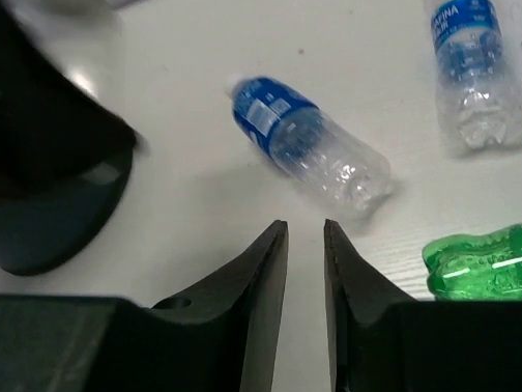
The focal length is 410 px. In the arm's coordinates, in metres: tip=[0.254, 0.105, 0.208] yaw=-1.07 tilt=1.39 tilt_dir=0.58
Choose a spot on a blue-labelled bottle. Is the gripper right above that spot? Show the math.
Blue-labelled bottle: pixel (339, 167)
Going straight down, the gripper lands at: (408, 320)
Offset right in the image ≈ -0.039 m
Offset up in the image ≈ 0.120 m
Image right, in the arm's axes = (cos(yaw), sin(yaw)) = (cos(-1.07), sin(-1.07)) = (0.480, -0.877)
Image up, in the arm's axes = (-sin(yaw), cos(yaw)) = (0.877, 0.480)
Move = offset right × image right + offset up × image up = -0.039 × (0.480, -0.877) + 0.120 × (0.877, 0.480) = (0.087, 0.092) m
Target = tip + move = (0.254, 0.105) + (0.087, 0.092) = (0.341, 0.197) m
Length of the move = √(0.087² + 0.092²) = 0.127 m
Lined up (within 0.02 m)? 0.127 ≥ 0.02, so no
